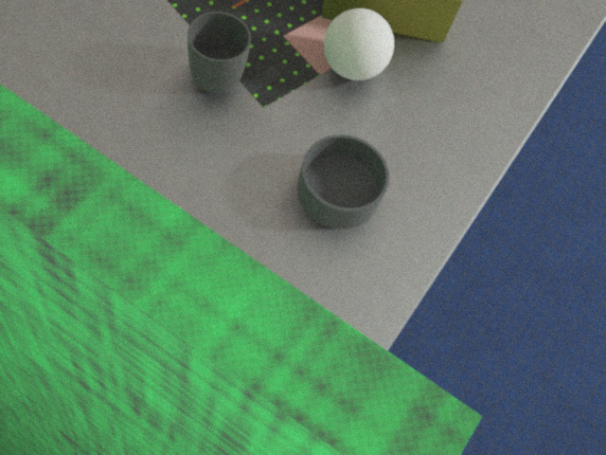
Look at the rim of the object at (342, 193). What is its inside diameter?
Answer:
6 centimeters
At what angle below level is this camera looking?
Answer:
61°
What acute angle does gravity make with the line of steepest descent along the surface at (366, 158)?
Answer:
1°
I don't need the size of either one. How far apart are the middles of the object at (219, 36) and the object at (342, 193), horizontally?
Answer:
14 centimeters
